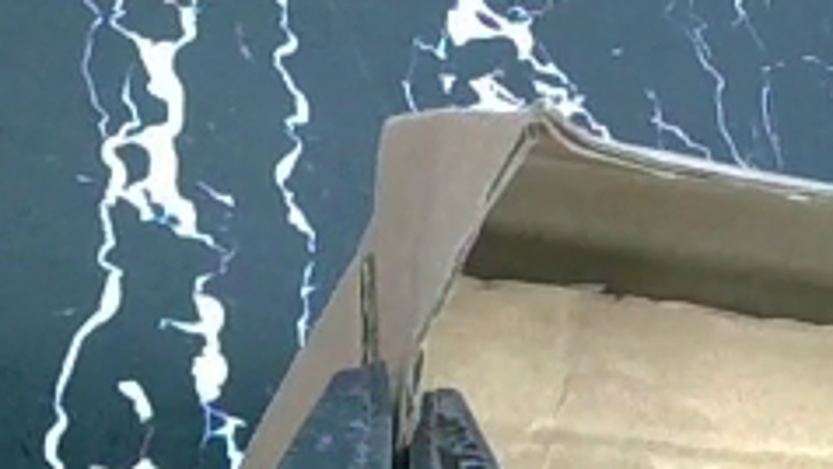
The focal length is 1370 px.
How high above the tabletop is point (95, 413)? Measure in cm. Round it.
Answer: 0 cm.
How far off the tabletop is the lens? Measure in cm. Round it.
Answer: 32 cm.
